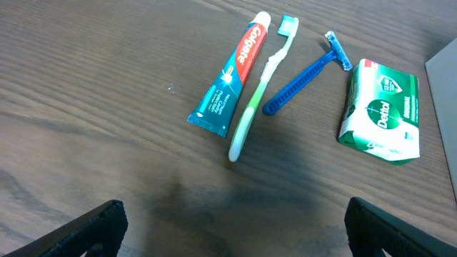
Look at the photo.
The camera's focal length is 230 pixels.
<question>Tell me the sideways distance I'd have to cover to line up with the red-and-teal toothpaste tube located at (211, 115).</question>
<answer>left by 1.5 cm</answer>
<question>how much sideways and how much vertical for the gripper to target the blue razor</question>
<answer>right by 11.1 cm, up by 3.7 cm</answer>
<question>Teleop check — nudging the hand 7 cm forward, would it still be short of the red-and-teal toothpaste tube? Return a boolean.</question>
<answer>true</answer>
<question>image from the wrist: is it up or down to get on the toothbrush located at (289, 25)</question>
<answer>up</answer>
<question>Is the target, the toothbrush located at (289, 25), left or right of where the fingers are?</question>
<answer>right</answer>
<question>How far is it, along the gripper's heading, from the fingertips to the blue razor?</question>
<answer>17.6 cm</answer>
